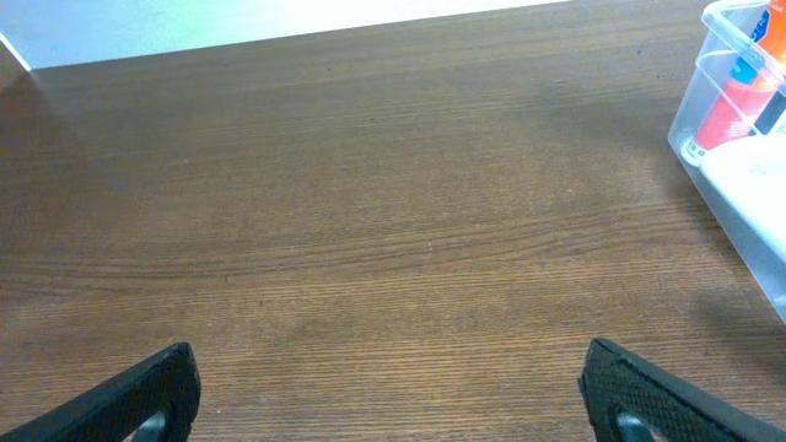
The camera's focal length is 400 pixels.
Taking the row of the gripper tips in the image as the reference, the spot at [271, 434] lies below it.
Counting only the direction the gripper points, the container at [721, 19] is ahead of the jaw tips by 20.8 cm.
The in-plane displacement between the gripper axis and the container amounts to 20.5 cm to the right and 7.7 cm up.
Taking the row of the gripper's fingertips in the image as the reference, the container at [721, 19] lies above it.
